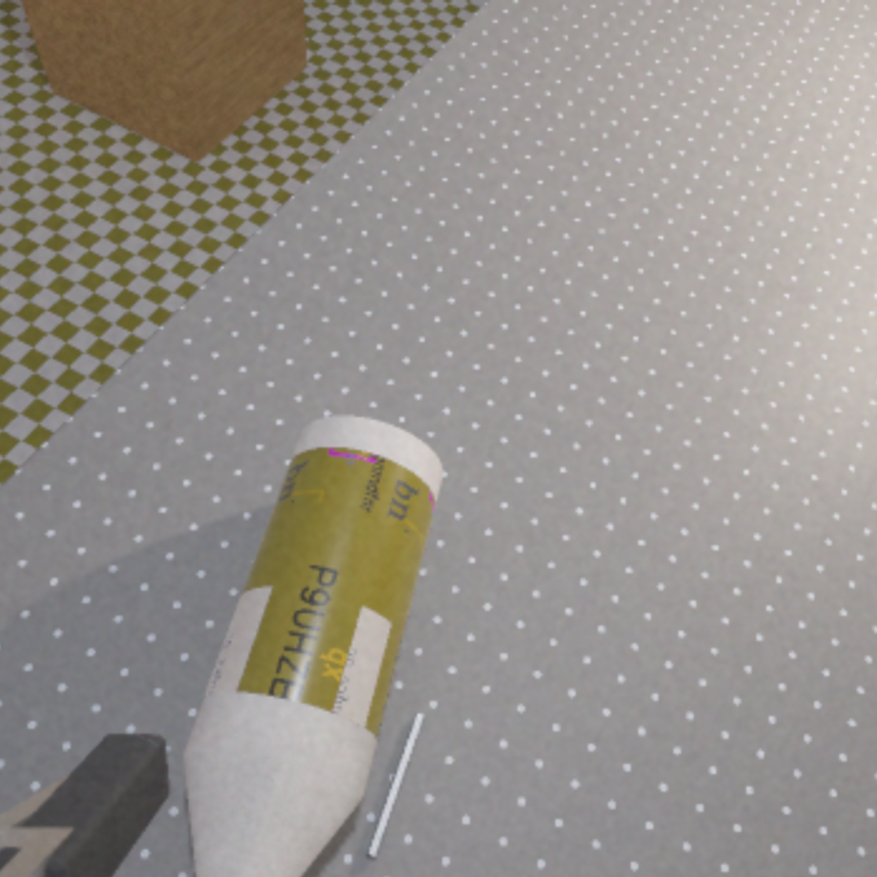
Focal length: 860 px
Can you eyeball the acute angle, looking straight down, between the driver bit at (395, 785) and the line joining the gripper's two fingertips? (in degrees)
75 degrees.
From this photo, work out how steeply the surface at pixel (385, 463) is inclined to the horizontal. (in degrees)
19 degrees.
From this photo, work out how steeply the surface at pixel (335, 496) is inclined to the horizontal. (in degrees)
8 degrees.
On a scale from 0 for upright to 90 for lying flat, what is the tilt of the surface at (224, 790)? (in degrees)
55 degrees.
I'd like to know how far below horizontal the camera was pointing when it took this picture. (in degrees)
58 degrees.
